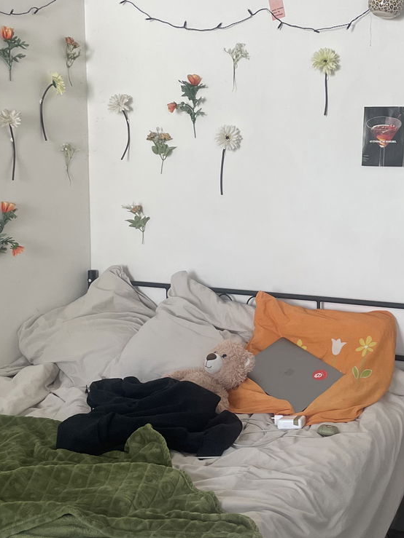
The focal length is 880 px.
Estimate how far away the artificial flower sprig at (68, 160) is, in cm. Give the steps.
Endpoints: (75, 145), (67, 178)
Physical size ≈ 13.2 cm
Size in pixels = sqrt((75 - 67)^2 + (178 - 145)^2) = 34 px
Distance = focal length * physical size / size in pixels = 880 * 13.2 / 34 = 341.6 cm
